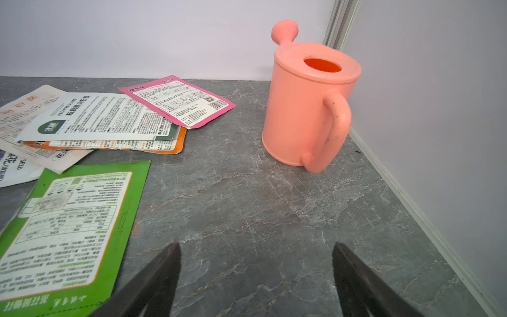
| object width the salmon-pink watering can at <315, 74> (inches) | 3.5 |
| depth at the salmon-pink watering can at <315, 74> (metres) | 0.170 |
